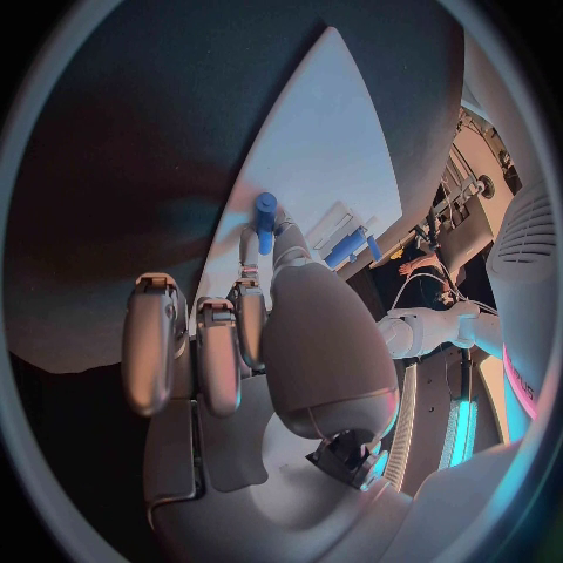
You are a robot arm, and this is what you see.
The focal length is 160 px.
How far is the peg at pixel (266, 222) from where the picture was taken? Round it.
approx. 11 centimetres
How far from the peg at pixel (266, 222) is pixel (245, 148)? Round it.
approx. 4 centimetres
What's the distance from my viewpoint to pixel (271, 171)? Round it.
approx. 9 centimetres
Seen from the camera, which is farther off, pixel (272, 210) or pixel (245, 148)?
pixel (272, 210)
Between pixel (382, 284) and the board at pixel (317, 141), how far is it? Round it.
approx. 273 centimetres
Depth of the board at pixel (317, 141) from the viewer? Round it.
approx. 8 centimetres
